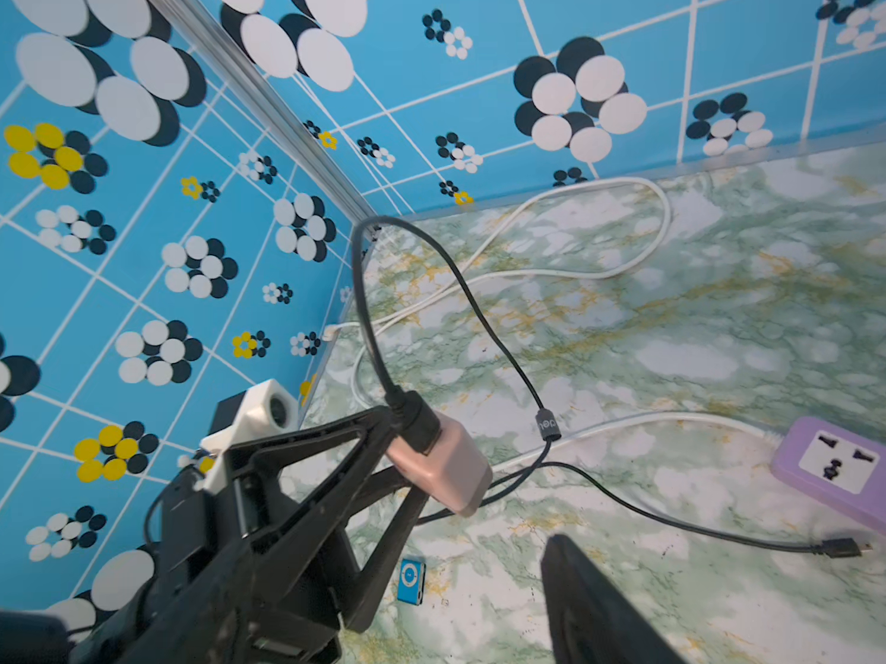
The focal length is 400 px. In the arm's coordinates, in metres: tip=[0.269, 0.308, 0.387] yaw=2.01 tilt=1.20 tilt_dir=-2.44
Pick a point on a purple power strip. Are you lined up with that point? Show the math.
Purple power strip: at (834, 450)
Going straight down, the gripper lands at: (628, 637)
Gap right in the image ~ 0.180 m
Gap up in the image ~ 0.104 m
Image right, in the arm's axes = (cos(yaw), sin(yaw)) = (cos(2.01), sin(2.01)) = (-0.425, 0.905)
Image up, in the arm's axes = (-sin(yaw), cos(yaw)) = (-0.905, -0.425)
Move = gap right * image right + gap up * image up = 0.180 * (-0.425, 0.905) + 0.104 * (-0.905, -0.425) = (-0.171, 0.119) m
New position = tip + move = (0.269, 0.308) + (-0.171, 0.119) = (0.098, 0.427) m
Distance to move = sqrt((-0.171)**2 + 0.119**2) = 0.208 m
Lined up (within 0.02 m)? 0.208 >= 0.02, so no
